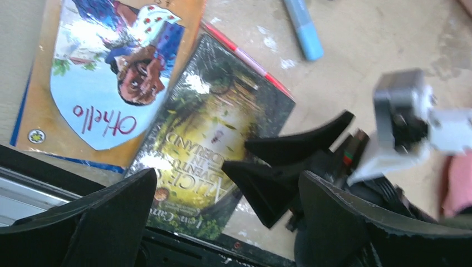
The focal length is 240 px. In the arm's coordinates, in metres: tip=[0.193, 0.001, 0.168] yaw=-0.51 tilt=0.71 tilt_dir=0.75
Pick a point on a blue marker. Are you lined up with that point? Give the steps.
Blue marker: at (302, 21)
Going straight down, the gripper lands at: (202, 137)
Gap right in the picture ≈ 0.129 m
Gap up in the picture ≈ 0.138 m
Picture right, in the arm's axes = (cos(yaw), sin(yaw)) = (cos(-0.51), sin(-0.51)) = (0.873, -0.488)
Picture up, in the arm's axes = (-sin(yaw), cos(yaw)) = (0.488, 0.873)
Move = gap right × picture right + gap up × picture up = 0.129 × (0.873, -0.488) + 0.138 × (0.488, 0.873) = (0.180, 0.058) m
New position = tip + move = (0.193, 0.001) + (0.180, 0.058) = (0.373, 0.059) m
Distance to move = √(0.180² + 0.058²) = 0.189 m
Lined up (within 0.02 m)? 0.189 ≥ 0.02, so no
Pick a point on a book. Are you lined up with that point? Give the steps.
Book: at (225, 107)
Going straight down, the gripper lands at: (202, 137)
Gap right in the picture ≈ 0.027 m
Gap up in the picture ≈ 0.033 m
Picture right, in the arm's axes = (cos(yaw), sin(yaw)) = (cos(-0.51), sin(-0.51)) = (0.873, -0.488)
Picture up, in the arm's axes = (-sin(yaw), cos(yaw)) = (0.488, 0.873)
Move = gap right × picture right + gap up × picture up = 0.027 × (0.873, -0.488) + 0.033 × (0.488, 0.873) = (0.040, 0.016) m
New position = tip + move = (0.193, 0.001) + (0.040, 0.016) = (0.233, 0.017) m
Distance to move = √(0.040² + 0.016²) = 0.043 m
Lined up (within 0.02 m)? 0.043 ≥ 0.02, so no
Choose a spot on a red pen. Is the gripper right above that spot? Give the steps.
Red pen: at (261, 70)
Going straight down, the gripper lands at: (202, 137)
Gap right in the picture ≈ 0.079 m
Gap up in the picture ≈ 0.078 m
Picture right, in the arm's axes = (cos(yaw), sin(yaw)) = (cos(-0.51), sin(-0.51)) = (0.873, -0.488)
Picture up, in the arm's axes = (-sin(yaw), cos(yaw)) = (0.488, 0.873)
Move = gap right × picture right + gap up × picture up = 0.079 × (0.873, -0.488) + 0.078 × (0.488, 0.873) = (0.107, 0.030) m
New position = tip + move = (0.193, 0.001) + (0.107, 0.030) = (0.300, 0.031) m
Distance to move = √(0.107² + 0.030²) = 0.111 m
Lined up (within 0.02 m)? 0.111 ≥ 0.02, so no
